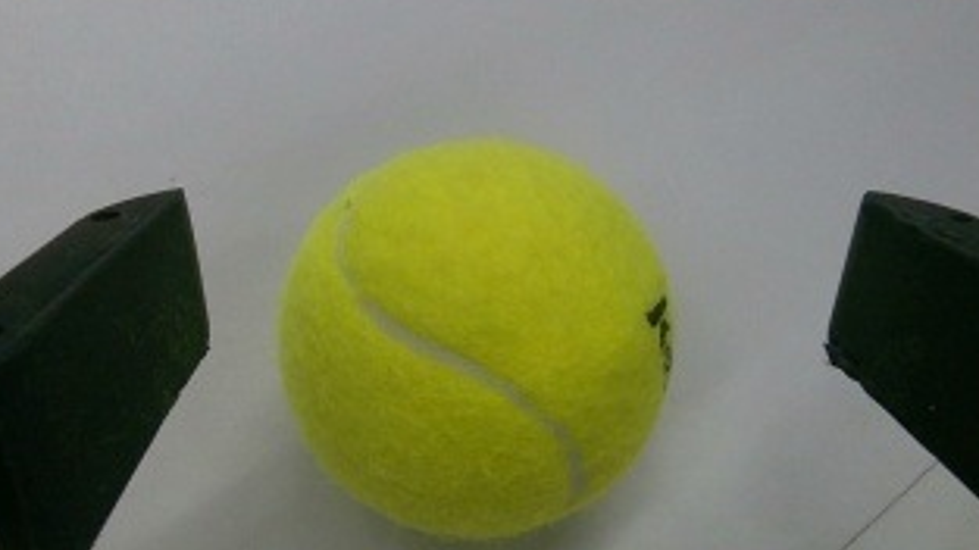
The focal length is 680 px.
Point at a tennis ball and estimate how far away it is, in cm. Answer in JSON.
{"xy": [476, 310], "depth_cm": 8.7}
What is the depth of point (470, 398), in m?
0.088
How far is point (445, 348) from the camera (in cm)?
8.8
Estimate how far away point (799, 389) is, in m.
0.153
